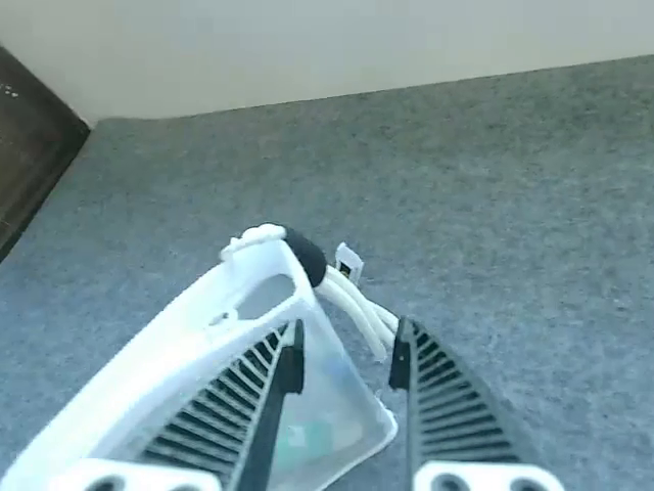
For the spot at pixel (359, 182) versus the spot at pixel (580, 197), closer to the camera is the spot at pixel (580, 197).
The estimated depth of the spot at pixel (237, 142) from the camera is 54 cm.
From the camera's viewpoint, the closer of the spot at pixel (394, 230) and the spot at pixel (61, 284) is the spot at pixel (394, 230).
The estimated depth of the spot at pixel (366, 16) from the camera is 43 cm.
